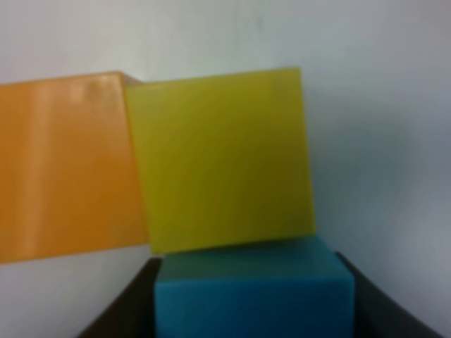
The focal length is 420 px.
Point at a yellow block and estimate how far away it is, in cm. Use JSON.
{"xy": [222, 159], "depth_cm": 9.5}
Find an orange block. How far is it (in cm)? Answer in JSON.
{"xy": [68, 170], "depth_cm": 9.8}
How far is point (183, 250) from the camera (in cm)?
9.7
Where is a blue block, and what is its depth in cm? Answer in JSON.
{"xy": [254, 298], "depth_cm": 8.9}
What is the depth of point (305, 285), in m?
0.089
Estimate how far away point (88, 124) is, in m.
0.097
